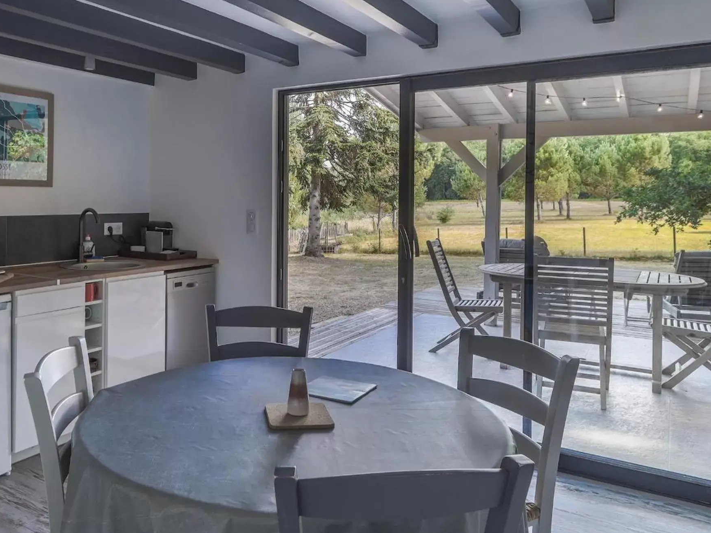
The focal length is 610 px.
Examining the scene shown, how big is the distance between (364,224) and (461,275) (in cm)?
69

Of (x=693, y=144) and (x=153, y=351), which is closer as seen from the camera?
(x=693, y=144)

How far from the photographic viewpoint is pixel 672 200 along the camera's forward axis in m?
3.08

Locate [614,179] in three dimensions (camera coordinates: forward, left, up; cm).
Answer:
(322, -137, 46)

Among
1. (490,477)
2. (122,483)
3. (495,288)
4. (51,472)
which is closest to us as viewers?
(490,477)

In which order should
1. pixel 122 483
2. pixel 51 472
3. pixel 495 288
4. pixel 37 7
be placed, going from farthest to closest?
pixel 495 288 > pixel 37 7 > pixel 51 472 > pixel 122 483

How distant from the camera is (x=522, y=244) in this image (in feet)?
11.3

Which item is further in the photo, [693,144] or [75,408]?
[693,144]

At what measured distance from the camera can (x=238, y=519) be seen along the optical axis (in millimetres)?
1279

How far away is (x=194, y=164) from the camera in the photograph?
14.9 feet

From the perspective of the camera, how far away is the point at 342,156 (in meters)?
3.99

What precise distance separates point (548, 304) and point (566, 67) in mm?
1275

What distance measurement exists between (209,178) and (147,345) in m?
1.28

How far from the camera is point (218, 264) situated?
448 cm

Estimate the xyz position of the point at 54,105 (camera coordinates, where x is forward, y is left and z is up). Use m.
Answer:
(4.06, 2.01, 1.07)

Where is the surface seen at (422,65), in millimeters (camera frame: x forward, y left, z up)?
(3553, -392, 1175)

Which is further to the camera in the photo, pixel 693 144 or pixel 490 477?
pixel 693 144

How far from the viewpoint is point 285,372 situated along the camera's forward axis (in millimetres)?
2241

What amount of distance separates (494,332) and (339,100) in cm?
178

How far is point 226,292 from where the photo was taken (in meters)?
4.45

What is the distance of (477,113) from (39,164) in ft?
9.30

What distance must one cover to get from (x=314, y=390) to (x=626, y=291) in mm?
2051

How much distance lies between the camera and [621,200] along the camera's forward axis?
3.21 m
